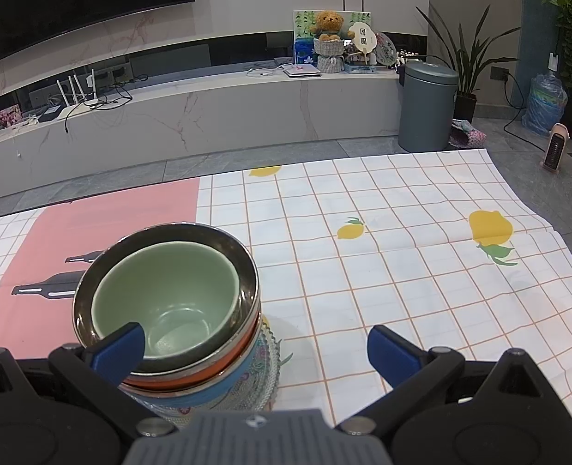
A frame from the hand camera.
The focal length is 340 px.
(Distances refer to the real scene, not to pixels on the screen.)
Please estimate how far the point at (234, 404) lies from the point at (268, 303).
13.2 centimetres

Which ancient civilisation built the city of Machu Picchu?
Machu Picchu was built by the Inca civilisation.

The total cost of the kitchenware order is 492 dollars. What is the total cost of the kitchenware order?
The total cost of the kitchenware order is 492 dollars.

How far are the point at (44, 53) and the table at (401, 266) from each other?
183.7 centimetres

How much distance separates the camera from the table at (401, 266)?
38.6 centimetres

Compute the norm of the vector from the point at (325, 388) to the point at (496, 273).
26.1 centimetres

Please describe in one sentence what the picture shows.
A stack of bowls rests on a table covered with a fruit-patterned cloth, with two blue-padded gripper fingers in the foreground and a long pale ledge holding various items behind.

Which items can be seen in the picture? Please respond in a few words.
Stacked bowls, tablecloth, teddy bear, bin, potted plant, water bottle.

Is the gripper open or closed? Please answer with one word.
Open

